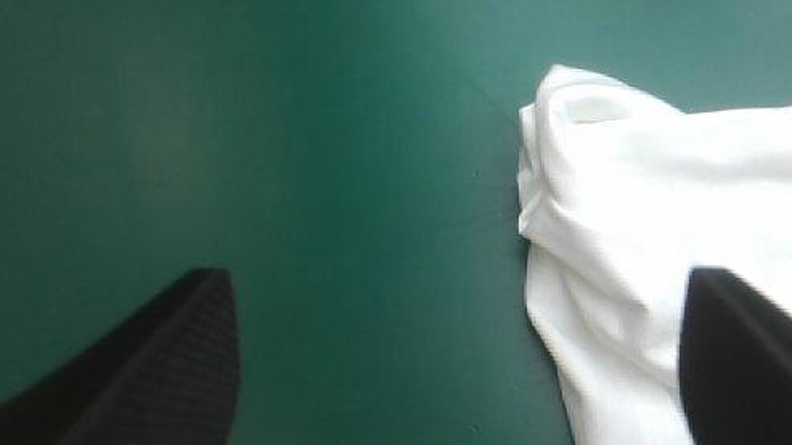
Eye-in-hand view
Input: Estimate the camera's range to the T-shirt seen at (704, 204).
[A] 85.8 centimeters
[B] 41.4 centimeters
Output: [B] 41.4 centimeters
Input: How much do the fingers need to go left or right to get in line with the T-shirt seen at (704, 204)?
[A] 13.0 centimeters left
[B] 13.0 centimeters right
Output: [B] 13.0 centimeters right
